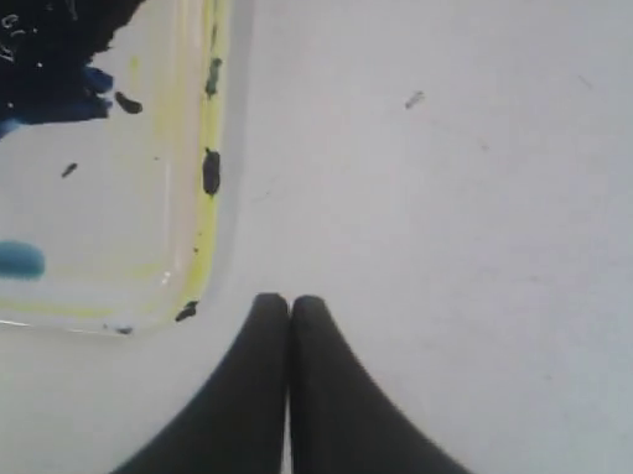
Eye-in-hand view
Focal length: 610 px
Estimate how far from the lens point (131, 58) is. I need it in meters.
It's 0.216 m away.
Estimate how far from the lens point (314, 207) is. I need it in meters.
It's 0.238 m away.
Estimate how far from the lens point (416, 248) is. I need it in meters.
It's 0.243 m away.
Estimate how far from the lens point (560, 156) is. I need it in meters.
It's 0.239 m away.
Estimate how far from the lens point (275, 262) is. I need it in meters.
It's 0.244 m away.
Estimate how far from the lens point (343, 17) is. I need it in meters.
It's 0.219 m away.
